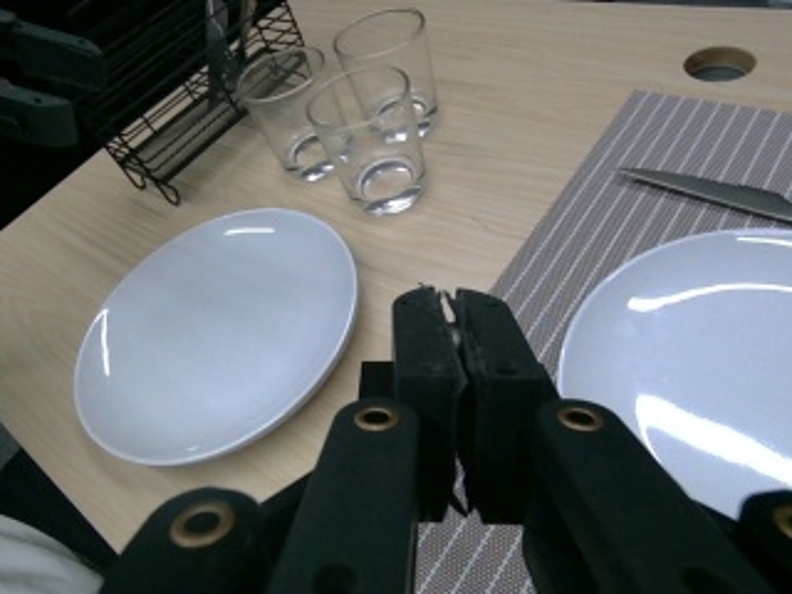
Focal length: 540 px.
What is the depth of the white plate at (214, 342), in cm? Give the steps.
Physical size: about 19.8 cm
Edges: (106, 447), (327, 226)
Size in pixels = sqrt((327 - 106)^2 + (447 - 226)^2) = 313 px
Distance from the camera = focal length * physical size / size in pixels = 540 * 19.8 / 313 = 34.2 cm
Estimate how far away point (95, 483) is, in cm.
33.1
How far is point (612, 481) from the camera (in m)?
0.059
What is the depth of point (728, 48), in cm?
42.9
